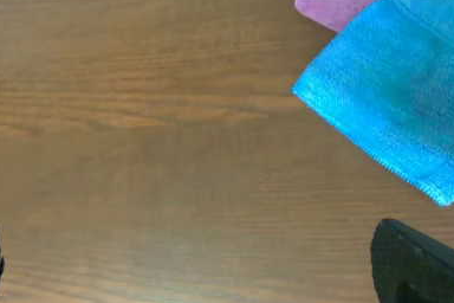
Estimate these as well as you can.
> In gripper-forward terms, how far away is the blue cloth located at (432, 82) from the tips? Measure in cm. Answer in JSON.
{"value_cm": 24.9}
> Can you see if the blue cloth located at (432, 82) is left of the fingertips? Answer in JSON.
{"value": false}
